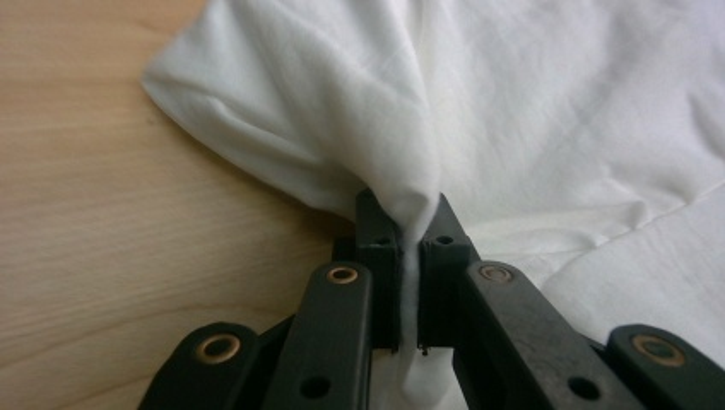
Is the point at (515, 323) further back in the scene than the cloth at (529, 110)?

no

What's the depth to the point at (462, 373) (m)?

0.077 m

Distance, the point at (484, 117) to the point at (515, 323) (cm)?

12.3 cm

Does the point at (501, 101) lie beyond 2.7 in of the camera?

yes

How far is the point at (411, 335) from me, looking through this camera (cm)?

8.5 cm

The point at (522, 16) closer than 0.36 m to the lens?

yes

